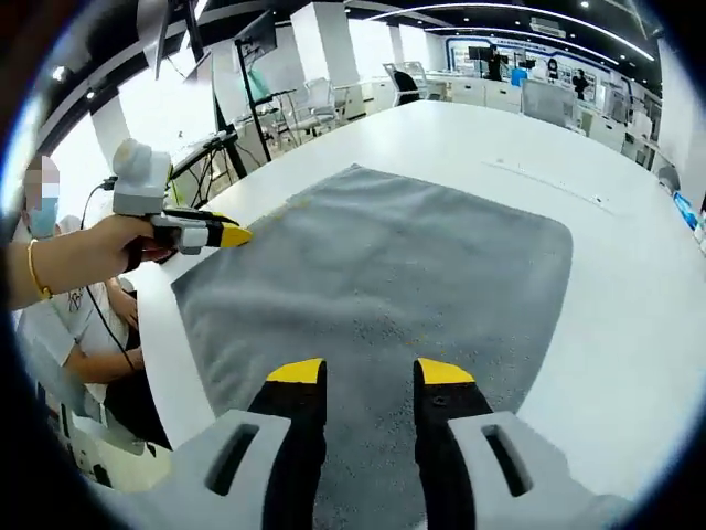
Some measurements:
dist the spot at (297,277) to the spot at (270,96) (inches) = 68
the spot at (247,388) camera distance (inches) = 6
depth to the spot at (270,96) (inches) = 51
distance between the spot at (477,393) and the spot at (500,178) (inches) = 13
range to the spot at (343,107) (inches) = 127
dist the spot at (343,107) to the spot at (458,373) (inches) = 160
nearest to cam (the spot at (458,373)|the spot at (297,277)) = spot at (458,373)
